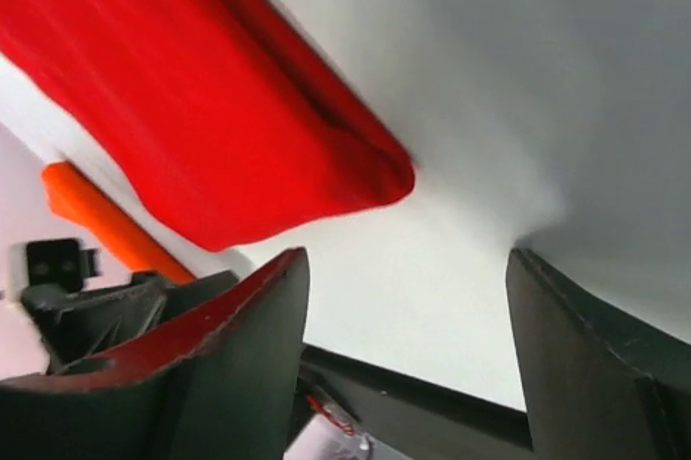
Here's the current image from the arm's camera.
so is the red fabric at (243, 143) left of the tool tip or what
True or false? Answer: True.
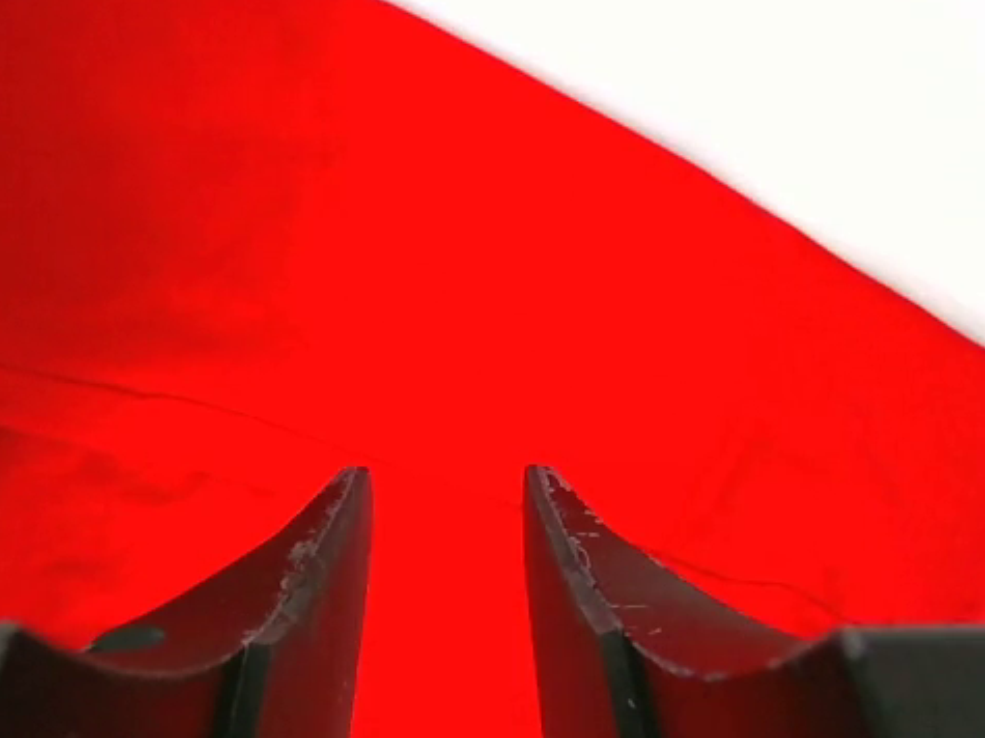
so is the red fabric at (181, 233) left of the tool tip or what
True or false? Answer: True.
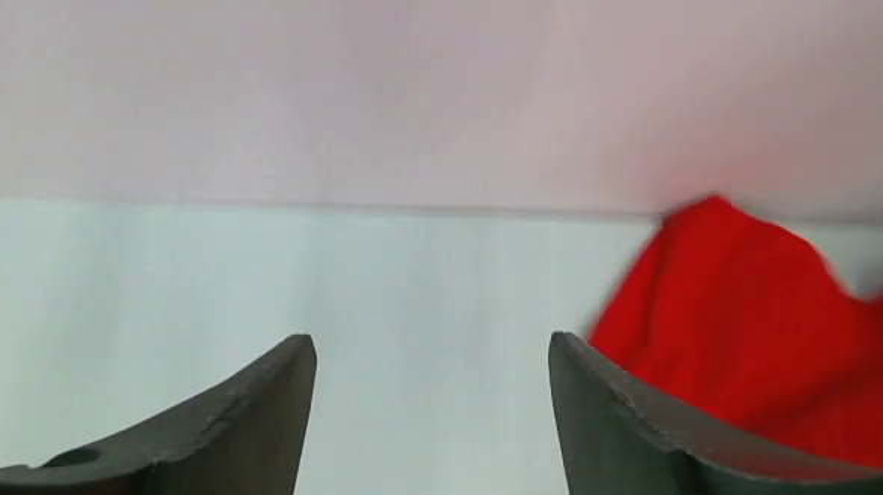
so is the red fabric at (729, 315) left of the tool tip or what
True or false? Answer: False.
